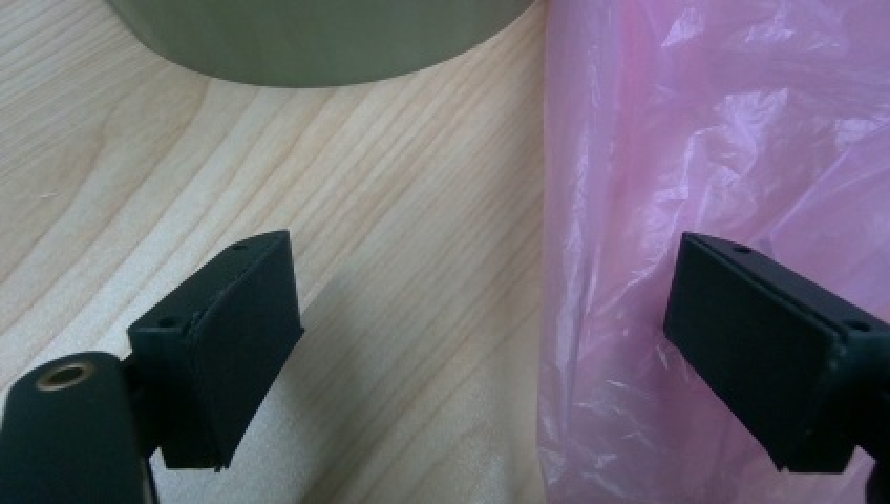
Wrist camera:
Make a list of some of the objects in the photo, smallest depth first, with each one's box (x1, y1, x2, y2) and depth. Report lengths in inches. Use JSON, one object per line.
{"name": "green round container", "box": [107, 0, 531, 86], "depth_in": 4.6}
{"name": "pink plastic bag", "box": [537, 0, 890, 504], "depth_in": 4.9}

